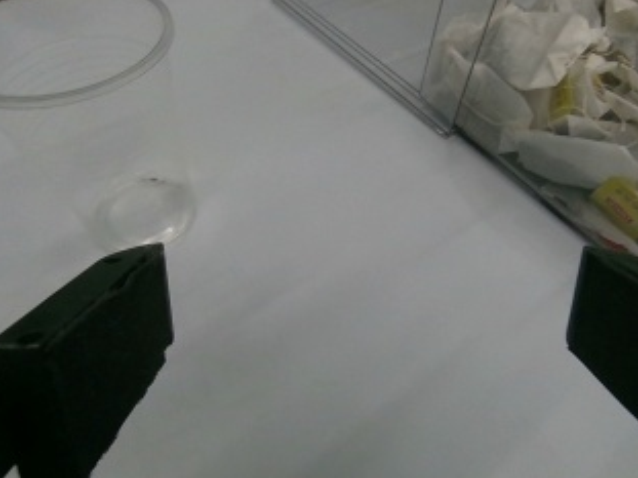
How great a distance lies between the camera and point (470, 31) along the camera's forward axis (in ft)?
0.75

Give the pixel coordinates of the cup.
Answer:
(54,105)

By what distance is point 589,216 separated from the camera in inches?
8.36

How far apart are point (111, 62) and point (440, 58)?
162mm

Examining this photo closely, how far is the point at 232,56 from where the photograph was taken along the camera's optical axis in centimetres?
29.8

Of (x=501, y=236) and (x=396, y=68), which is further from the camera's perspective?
(x=396, y=68)

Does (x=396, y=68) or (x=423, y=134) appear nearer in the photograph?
(x=423, y=134)

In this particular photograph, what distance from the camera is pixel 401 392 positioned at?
177mm

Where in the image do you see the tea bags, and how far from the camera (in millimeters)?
(610, 115), 194 millimeters

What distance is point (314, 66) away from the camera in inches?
11.59

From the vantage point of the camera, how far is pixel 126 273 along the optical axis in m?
0.08

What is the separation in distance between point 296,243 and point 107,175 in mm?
90

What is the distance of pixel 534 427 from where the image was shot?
0.17 metres

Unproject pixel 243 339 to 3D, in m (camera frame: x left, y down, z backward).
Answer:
(0.032, 0.043, -0.189)

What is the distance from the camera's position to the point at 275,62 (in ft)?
0.97

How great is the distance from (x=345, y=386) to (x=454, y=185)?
0.12m

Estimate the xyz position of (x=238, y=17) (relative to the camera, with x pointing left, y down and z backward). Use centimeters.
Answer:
(5.8, -16.2, -32.5)

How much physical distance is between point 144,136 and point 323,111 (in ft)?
0.45

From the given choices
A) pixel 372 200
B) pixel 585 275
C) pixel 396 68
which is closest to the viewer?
pixel 585 275
